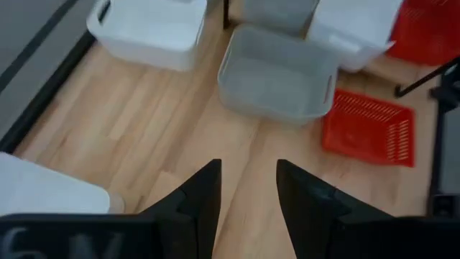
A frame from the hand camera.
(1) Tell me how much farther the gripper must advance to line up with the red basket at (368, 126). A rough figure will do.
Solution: 342 mm
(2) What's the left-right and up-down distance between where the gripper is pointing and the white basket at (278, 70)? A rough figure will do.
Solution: Right by 87 mm; up by 9 mm
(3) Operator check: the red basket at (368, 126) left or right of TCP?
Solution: Right
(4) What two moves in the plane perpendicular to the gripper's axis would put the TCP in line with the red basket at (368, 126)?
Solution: Right by 262 mm; down by 93 mm
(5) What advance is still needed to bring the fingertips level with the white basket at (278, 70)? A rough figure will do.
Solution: 409 mm
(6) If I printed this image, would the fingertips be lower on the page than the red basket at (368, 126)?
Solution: Yes
